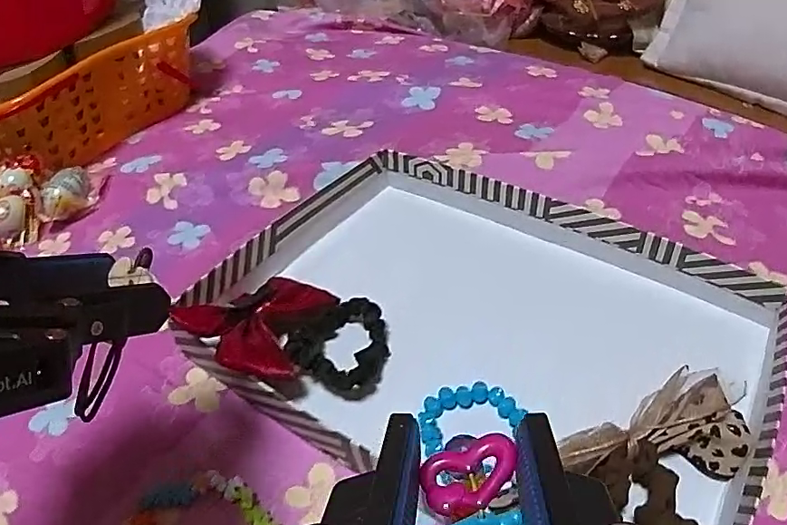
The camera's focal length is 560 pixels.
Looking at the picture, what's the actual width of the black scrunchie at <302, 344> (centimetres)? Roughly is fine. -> 5 cm.
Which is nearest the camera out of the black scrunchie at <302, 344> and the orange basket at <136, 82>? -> The black scrunchie.
